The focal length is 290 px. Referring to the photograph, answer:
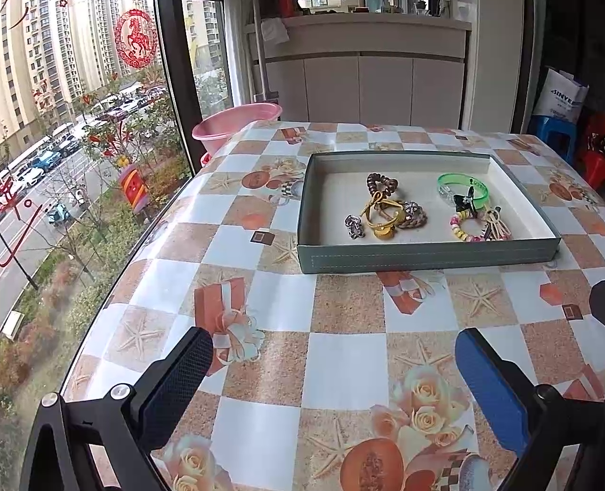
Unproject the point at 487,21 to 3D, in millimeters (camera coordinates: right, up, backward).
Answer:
(839, 1085, -871)

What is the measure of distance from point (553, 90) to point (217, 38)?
1920 millimetres

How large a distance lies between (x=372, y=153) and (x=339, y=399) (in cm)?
34.3

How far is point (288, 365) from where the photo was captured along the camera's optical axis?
217 millimetres

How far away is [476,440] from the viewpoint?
144 millimetres

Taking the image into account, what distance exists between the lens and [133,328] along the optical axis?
0.792 ft

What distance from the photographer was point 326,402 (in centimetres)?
19.1

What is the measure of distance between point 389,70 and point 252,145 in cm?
118.4

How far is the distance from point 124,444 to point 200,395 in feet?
0.559

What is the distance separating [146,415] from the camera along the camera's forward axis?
2.45 inches

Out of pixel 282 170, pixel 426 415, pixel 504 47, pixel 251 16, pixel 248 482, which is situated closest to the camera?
pixel 248 482

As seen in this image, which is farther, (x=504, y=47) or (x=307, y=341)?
(x=504, y=47)

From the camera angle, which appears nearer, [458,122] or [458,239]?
[458,239]

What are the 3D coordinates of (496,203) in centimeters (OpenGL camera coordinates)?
(26.4, 5.9, -33.6)

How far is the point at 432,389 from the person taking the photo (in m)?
0.183

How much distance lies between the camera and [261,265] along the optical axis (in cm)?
30.1

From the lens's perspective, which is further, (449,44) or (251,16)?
(251,16)

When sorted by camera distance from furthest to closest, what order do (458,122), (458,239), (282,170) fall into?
(458,122), (282,170), (458,239)

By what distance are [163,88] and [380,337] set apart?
49.76 inches

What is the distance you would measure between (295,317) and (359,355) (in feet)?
0.216

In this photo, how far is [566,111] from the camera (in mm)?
1001

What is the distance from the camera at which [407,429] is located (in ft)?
0.539

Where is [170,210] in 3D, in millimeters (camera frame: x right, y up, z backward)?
(-194, 51, -398)
